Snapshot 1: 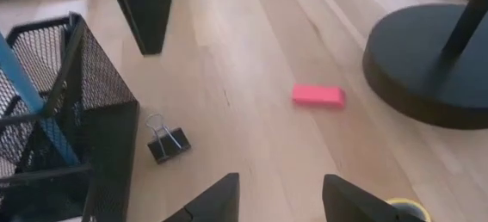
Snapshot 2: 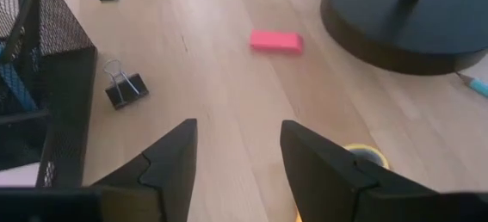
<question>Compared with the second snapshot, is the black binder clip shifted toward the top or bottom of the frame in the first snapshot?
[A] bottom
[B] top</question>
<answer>[A]</answer>
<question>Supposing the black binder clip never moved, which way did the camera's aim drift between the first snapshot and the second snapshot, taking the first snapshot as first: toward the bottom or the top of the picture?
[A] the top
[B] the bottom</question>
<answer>[B]</answer>
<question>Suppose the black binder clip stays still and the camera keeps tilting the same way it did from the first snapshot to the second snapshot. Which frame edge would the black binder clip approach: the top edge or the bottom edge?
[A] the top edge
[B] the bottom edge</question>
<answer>[A]</answer>
